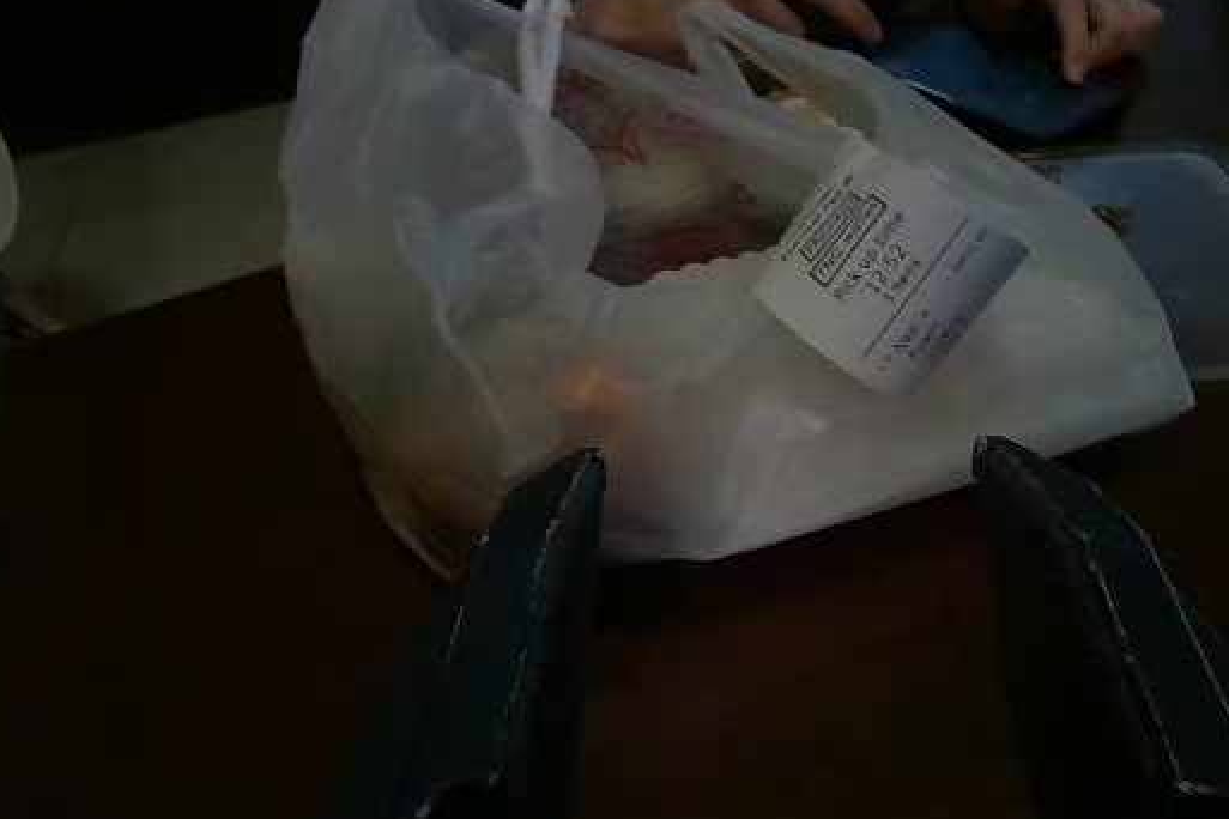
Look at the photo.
Input: need width of the white paper receipt
Answer in mm. Return JSON.
Output: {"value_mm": 55}
